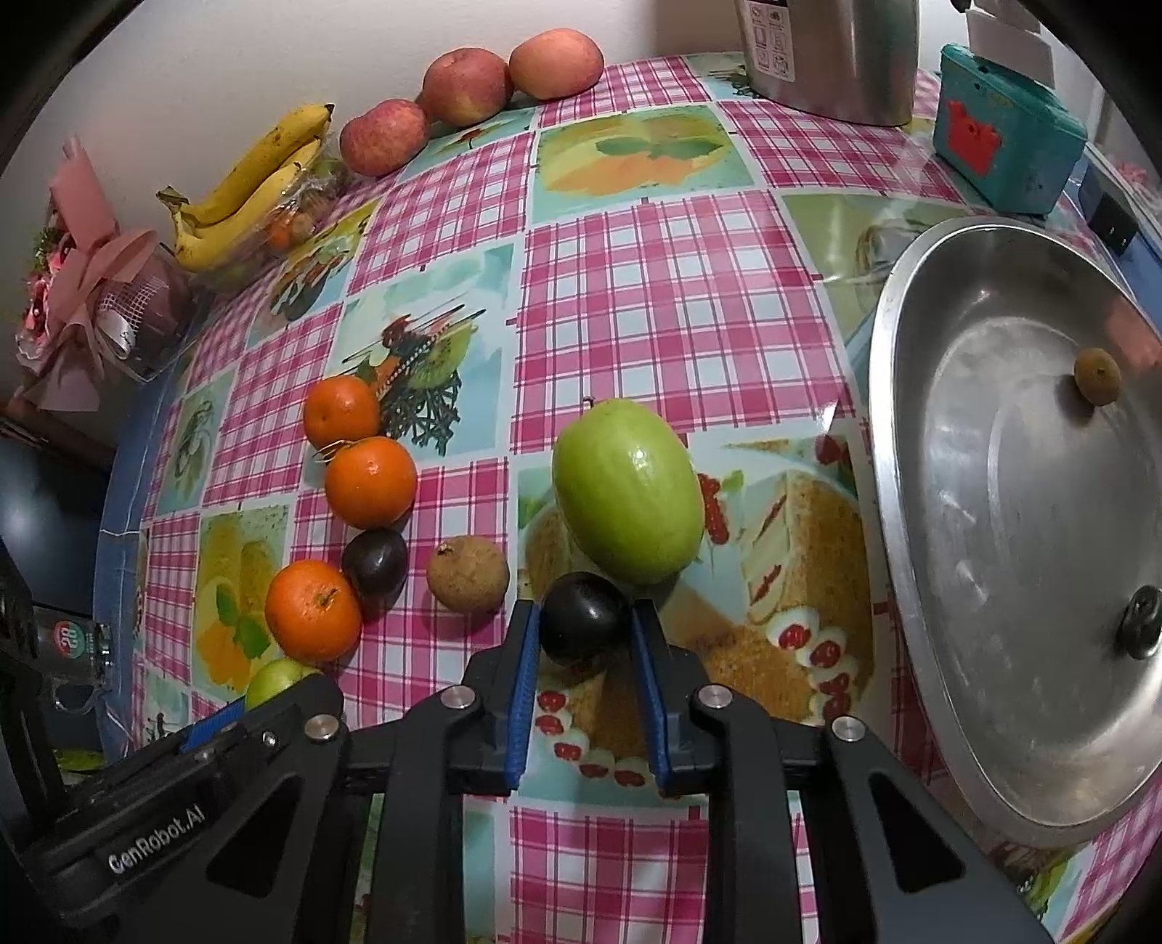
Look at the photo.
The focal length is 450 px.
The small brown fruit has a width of 26 mm.
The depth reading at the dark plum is 142 mm.
